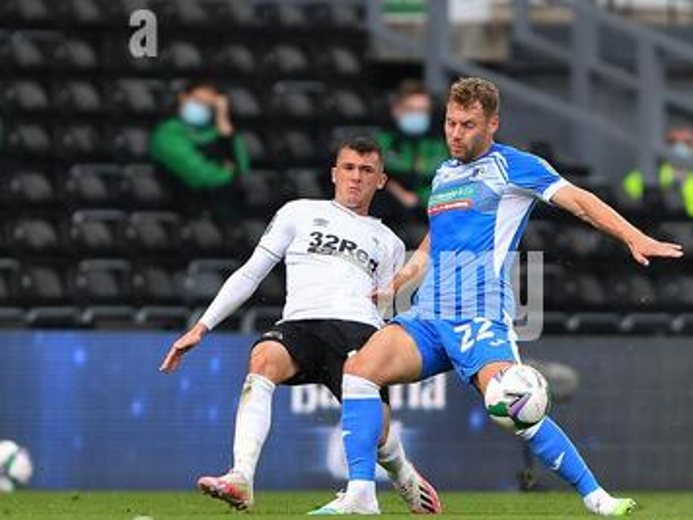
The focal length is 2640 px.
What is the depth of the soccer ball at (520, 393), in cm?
1175.8
